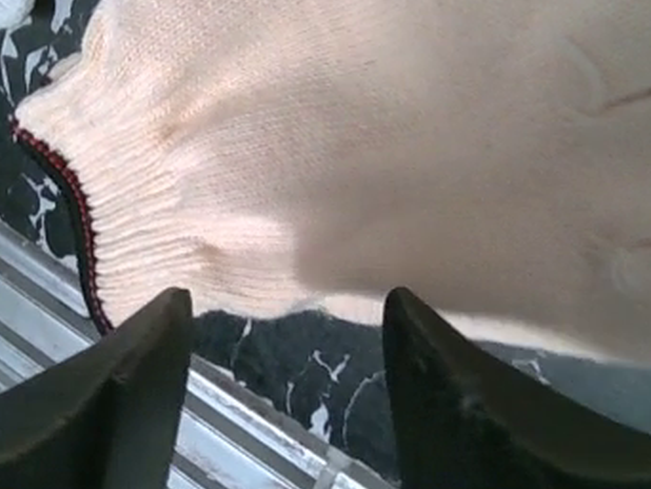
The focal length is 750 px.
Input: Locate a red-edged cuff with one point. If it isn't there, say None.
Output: x=113, y=198
